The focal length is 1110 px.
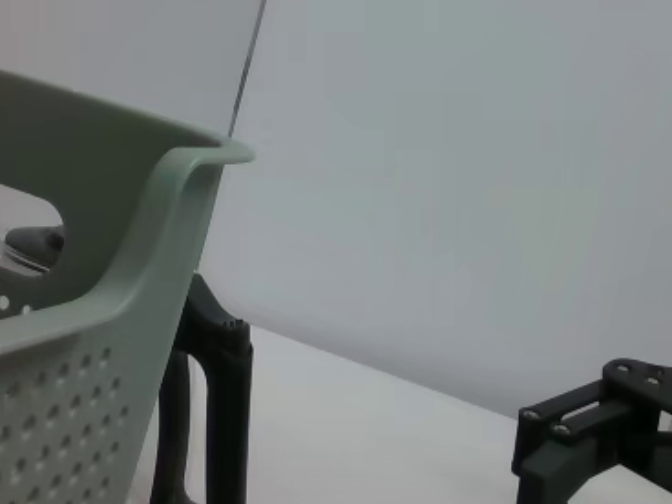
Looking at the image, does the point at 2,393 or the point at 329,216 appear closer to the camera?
the point at 2,393

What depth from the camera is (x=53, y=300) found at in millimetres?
367

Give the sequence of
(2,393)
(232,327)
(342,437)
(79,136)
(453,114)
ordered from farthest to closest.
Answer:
(453,114), (342,437), (232,327), (79,136), (2,393)

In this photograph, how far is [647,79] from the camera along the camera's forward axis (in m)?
0.788

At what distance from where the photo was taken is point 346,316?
87.7 cm

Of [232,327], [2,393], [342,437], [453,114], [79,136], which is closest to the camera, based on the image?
[2,393]

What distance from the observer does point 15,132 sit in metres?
0.369

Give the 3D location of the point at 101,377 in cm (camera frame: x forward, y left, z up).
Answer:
(27.8, 5.8, -3.1)

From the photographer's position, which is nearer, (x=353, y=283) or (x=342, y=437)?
(x=342, y=437)

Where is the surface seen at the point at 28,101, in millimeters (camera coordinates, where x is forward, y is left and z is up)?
(367, 101, 50)

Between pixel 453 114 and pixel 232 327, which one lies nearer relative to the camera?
pixel 232 327

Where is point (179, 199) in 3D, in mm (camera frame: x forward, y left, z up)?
(271, 38, 13)

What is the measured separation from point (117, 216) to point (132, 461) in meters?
0.080

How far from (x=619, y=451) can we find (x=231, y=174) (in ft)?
1.769

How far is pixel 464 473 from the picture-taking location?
0.690 metres

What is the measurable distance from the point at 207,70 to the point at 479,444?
0.351m

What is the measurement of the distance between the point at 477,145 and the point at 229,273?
228mm

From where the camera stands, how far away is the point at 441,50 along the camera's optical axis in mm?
827

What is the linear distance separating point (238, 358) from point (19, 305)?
0.108m

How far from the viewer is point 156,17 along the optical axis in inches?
29.62

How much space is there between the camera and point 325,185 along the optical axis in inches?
34.18

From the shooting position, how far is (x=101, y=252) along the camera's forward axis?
0.358 meters

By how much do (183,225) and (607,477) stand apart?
1.766 ft
